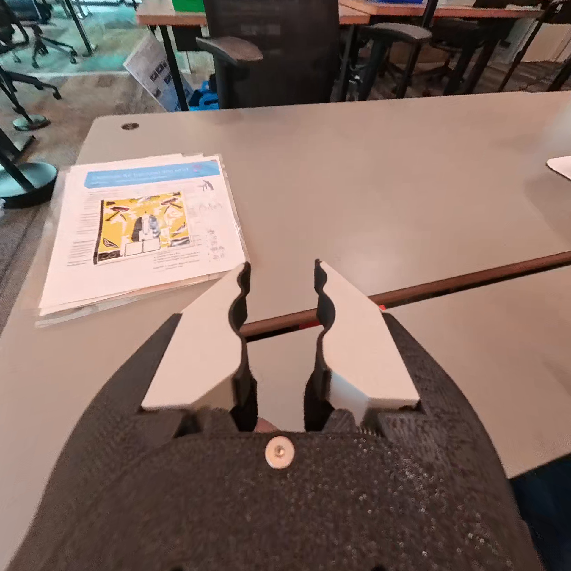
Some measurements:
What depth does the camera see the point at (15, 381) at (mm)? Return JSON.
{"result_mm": 210}

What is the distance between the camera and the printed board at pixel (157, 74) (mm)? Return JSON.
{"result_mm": 1738}

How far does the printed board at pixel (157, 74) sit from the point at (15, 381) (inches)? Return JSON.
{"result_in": 91.7}

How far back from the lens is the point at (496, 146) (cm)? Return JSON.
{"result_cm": 51.5}

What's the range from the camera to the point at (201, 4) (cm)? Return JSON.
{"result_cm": 118.5}

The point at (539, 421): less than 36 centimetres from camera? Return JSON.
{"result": true}

